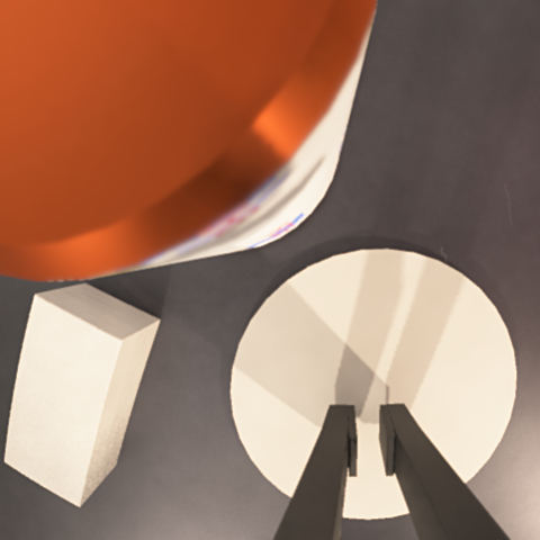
required lateral move for the block located at (75, 388) ... left
the coaster located at (369, 360) offset above or below gripper aim (wrist camera) ... up: 0.8 inches
the can located at (116, 125) horizontal side vs hand ... left
